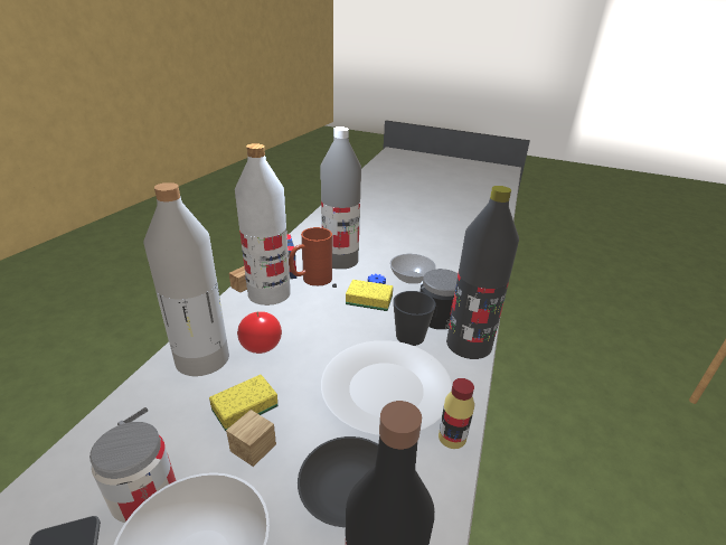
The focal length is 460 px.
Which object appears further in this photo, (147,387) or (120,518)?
(147,387)

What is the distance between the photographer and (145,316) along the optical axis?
7.040 ft

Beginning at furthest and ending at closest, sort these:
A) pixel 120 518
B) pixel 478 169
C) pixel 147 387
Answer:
1. pixel 478 169
2. pixel 147 387
3. pixel 120 518

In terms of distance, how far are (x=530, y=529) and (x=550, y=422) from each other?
457 millimetres

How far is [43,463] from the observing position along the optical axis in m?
0.62

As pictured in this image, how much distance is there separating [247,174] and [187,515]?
542 millimetres

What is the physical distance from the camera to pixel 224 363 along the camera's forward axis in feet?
2.60

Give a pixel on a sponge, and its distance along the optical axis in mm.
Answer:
(243, 401), 687 mm

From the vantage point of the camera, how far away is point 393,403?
33.1 cm

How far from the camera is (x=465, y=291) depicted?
76.4 centimetres

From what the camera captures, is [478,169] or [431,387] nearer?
[431,387]

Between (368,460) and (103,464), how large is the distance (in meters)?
0.32

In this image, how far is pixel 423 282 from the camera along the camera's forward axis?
880 millimetres

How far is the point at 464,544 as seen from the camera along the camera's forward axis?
0.53 metres

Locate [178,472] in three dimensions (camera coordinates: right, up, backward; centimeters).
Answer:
(-24.5, -26.7, -61.4)

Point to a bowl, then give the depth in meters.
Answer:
(411, 268), 1.083 meters

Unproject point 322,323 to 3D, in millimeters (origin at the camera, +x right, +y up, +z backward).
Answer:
(-78, -102, -900)

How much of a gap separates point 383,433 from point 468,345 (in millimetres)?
521

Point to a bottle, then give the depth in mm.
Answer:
[263, 229], 862 mm

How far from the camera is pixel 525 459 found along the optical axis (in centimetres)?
151.1
